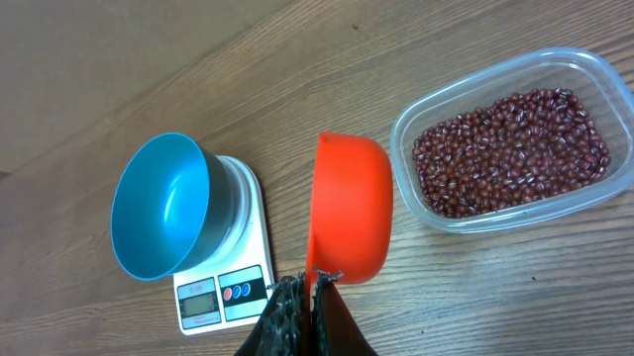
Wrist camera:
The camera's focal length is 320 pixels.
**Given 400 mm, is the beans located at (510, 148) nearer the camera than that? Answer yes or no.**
Yes

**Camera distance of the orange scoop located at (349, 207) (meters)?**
Roughly 0.090 m.

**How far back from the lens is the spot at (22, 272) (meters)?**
That's 0.679 m.

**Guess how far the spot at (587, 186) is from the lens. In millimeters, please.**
The depth is 208 mm.

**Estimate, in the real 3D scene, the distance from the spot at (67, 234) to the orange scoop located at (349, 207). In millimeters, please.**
Estimated: 738 mm.

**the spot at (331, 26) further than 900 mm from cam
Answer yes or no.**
No

